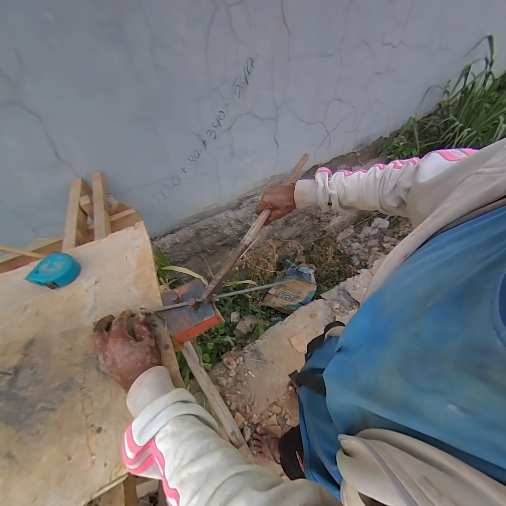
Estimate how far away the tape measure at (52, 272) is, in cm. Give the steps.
Opposite edges: (28, 273), (79, 273)
Physical size ≈ 11.7 cm
Size in the image = 79 − 28 = 51 px
Focal length ≈ 210 px
Distance from the camera = focal length × physical size / size in the image = 210 × 11.7 / 51 = 48.2 cm
